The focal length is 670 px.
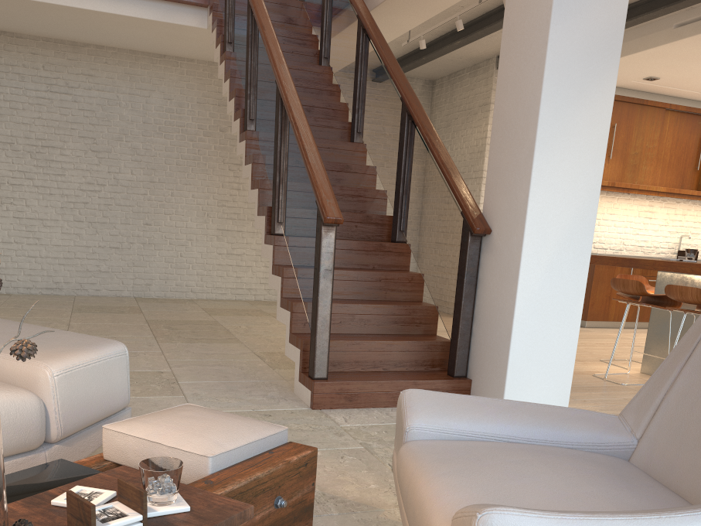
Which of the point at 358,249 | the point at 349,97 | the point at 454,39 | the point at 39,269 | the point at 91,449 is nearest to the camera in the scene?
the point at 91,449

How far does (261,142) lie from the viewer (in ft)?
17.1

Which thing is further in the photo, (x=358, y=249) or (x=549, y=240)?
(x=358, y=249)

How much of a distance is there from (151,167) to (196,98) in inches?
39.5

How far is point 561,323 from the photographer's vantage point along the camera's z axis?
378 cm

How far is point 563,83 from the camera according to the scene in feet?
12.0

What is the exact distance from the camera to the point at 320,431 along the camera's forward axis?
3.27 metres

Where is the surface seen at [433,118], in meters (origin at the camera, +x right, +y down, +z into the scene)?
(1.12, -1.91, 9.76)

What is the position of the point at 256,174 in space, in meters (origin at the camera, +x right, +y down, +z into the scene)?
(-0.71, -0.64, 5.26)

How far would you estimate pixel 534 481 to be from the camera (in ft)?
4.95

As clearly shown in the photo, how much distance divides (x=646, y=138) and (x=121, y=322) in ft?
21.4

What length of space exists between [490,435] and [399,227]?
3152 mm

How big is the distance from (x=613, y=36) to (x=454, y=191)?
1.10m

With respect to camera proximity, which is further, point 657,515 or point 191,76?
point 191,76

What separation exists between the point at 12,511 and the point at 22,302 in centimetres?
682

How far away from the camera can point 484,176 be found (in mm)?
8439

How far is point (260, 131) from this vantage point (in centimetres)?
526

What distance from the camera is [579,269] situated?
3790 mm

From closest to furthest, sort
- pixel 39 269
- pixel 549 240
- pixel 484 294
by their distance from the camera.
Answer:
pixel 549 240 < pixel 484 294 < pixel 39 269

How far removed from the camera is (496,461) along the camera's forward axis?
5.42ft

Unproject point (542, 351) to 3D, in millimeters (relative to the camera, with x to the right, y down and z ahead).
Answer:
(1075, 490, 3752)

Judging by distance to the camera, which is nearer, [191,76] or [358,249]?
[358,249]

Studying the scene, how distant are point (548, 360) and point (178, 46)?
6094 mm
